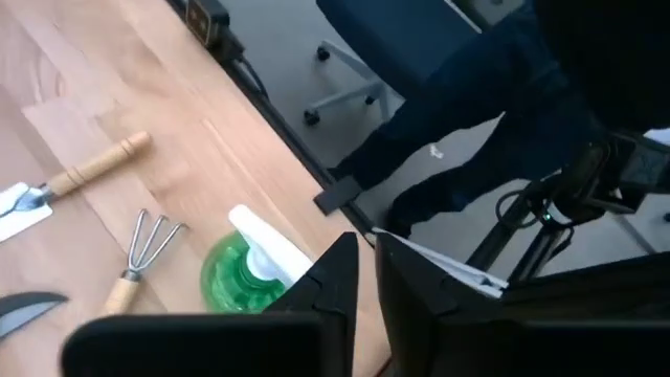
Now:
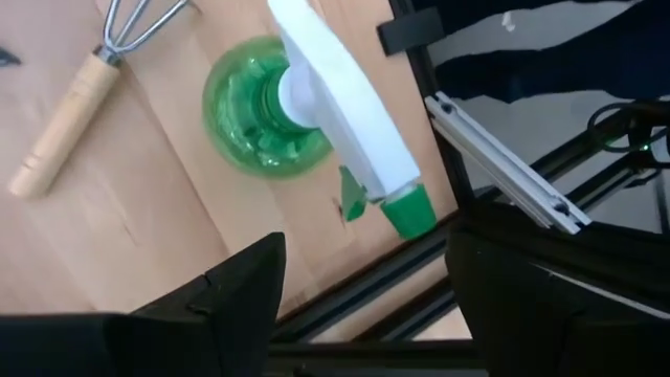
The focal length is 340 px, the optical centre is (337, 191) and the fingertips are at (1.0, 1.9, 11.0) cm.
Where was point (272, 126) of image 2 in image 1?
[252, 288]
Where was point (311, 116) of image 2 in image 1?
[270, 273]
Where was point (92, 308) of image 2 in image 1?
out of view
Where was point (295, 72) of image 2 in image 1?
[252, 249]
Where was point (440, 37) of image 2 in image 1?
[361, 191]
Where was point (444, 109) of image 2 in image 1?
[381, 238]
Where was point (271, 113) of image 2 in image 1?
[248, 280]
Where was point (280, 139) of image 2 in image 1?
[260, 295]
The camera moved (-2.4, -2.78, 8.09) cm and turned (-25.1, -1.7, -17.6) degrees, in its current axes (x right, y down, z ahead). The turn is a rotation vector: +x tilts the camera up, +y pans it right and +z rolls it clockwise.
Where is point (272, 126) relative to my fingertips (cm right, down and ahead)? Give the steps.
Same point in image 1: (252, 288)
Lens distortion: small
Corrected for the turn = (252, 288) rotated by (25.1, 1.7, 17.6) degrees = (261, 110)
Disparity in y = 110 - 126 = -16 px
Pixels from centre = 110 - 191 = -81 px
Depth = (focal length * move down - pixels from centre * move ahead) / disparity = (340 * (-2.78) - (-81) * 8.09) / (-16) = (-945.2 - (-655.29)) / (-16) = -289.91 / (-16) = 18.1 cm
Right of the camera = (x - centre x) * depth / focal length = (272 - 337) * 18.1 / 340 = -3.5 cm
Down from the camera = (y - centre y) * depth / focal length = (126 - 191) * 18.1 / 340 = -3.5 cm
From the fingertips = (right, down, depth) - fingertips = (-3.5, -3.5, 18.1) - (1.0, 1.9, 11.0) = (-4.5, -5.4, 7.1) cm
Is that point where the fingertips would close? no
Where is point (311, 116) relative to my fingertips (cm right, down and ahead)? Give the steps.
Same point in image 1: (270, 273)
Lens distortion: small
Corrected for the turn = (270, 273) rotated by (25.1, 1.7, 17.6) degrees = (282, 101)
Disparity in x = 282 - 311 = -29 px
Pixels from centre = 282 - 337 = -55 px
Depth = (focal length * move right - pixels from centre * move ahead) / disparity = (340 * (-2.4) - (-55) * 8.09) / (-29) = (-816 - (-444.95)) / (-29) = -371.05 / (-29) = 12.8 cm
Right of the camera = (x - centre x) * depth / focal length = (311 - 337) * 12.8 / 340 = -1.0 cm
Down from the camera = (y - centre y) * depth / focal length = (116 - 191) * 12.8 / 340 = -2.8 cm
From the fingertips = (right, down, depth) - fingertips = (-1.0, -2.8, 12.8) - (1.0, 1.9, 11.0) = (-2.0, -4.7, 1.8) cm
Is that point where the fingertips would close? no
